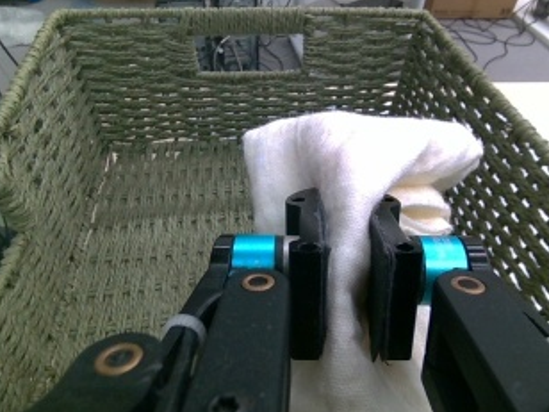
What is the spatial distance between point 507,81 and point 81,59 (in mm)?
1938

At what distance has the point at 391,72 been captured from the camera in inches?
12.04

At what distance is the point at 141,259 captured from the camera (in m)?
0.259

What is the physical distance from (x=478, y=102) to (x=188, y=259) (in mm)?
202

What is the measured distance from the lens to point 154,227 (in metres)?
0.277

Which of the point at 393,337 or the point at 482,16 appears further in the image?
the point at 482,16

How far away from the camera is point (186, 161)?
320mm

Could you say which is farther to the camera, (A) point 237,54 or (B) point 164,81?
(A) point 237,54

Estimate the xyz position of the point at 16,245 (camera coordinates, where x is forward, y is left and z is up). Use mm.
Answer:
(188, 120, -18)

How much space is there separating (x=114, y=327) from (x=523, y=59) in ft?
7.448

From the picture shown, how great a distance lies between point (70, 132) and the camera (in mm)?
252

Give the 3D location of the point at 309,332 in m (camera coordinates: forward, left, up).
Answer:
(0.082, -0.007, -0.027)

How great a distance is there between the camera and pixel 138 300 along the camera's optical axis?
239 mm

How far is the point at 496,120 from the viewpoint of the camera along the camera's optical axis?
0.648ft

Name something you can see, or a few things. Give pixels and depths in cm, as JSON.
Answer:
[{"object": "basket walls", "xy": [155, 106], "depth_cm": 30.6}]

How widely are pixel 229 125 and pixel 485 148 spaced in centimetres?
20.0

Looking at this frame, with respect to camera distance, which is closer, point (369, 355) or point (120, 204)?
point (369, 355)

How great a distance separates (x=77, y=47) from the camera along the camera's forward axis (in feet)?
0.872
